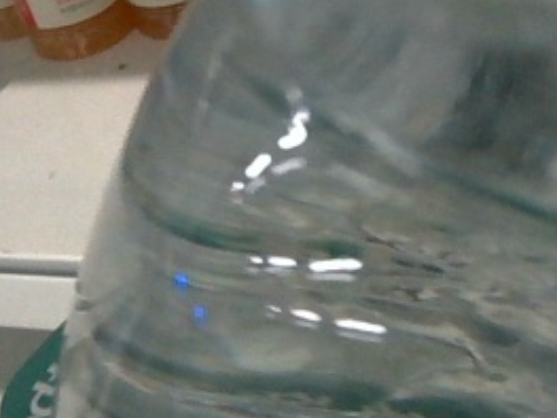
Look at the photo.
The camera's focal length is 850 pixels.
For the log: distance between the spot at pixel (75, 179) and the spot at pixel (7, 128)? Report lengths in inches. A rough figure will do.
3 inches.
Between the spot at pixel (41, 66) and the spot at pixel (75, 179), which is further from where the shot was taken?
The spot at pixel (41, 66).
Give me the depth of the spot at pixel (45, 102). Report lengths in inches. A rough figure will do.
18 inches.
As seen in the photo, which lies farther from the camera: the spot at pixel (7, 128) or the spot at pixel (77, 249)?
The spot at pixel (7, 128).
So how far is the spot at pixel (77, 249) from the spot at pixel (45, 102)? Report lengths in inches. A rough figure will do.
5 inches.
